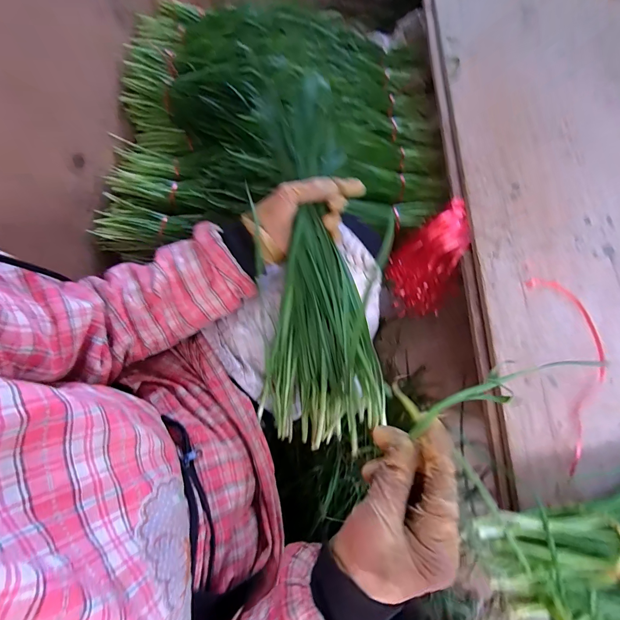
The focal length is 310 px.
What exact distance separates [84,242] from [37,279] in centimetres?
43.9

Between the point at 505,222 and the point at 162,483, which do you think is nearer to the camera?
the point at 162,483

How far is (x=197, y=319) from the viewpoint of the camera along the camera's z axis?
0.363 metres

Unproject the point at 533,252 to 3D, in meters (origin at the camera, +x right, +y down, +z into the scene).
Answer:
(0.329, -0.085, 0.458)

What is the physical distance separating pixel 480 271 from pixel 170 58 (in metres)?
0.806

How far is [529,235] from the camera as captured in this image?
469mm

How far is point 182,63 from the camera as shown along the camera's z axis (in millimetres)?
701

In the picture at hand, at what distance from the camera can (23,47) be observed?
470 mm

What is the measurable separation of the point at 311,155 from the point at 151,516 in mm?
366

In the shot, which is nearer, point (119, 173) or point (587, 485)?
point (587, 485)

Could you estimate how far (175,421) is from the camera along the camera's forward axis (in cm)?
32.6

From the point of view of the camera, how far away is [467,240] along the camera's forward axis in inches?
18.92

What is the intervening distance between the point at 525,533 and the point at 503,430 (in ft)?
0.341

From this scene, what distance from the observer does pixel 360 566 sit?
0.648ft

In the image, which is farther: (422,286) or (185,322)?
(422,286)

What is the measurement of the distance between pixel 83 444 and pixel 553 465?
47.0 cm

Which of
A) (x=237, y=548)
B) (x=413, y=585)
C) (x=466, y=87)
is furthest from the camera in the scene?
(x=466, y=87)

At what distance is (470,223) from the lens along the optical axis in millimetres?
481

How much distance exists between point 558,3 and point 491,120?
1.313 ft

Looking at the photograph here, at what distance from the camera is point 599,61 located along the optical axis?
23.45 inches

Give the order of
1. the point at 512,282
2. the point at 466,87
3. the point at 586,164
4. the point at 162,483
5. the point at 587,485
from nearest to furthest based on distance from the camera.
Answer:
1. the point at 162,483
2. the point at 587,485
3. the point at 512,282
4. the point at 586,164
5. the point at 466,87

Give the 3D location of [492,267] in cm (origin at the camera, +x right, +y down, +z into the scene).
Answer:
(26.2, -6.1, 44.7)

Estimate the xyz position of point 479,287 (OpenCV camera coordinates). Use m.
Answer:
(0.242, -0.032, 0.445)
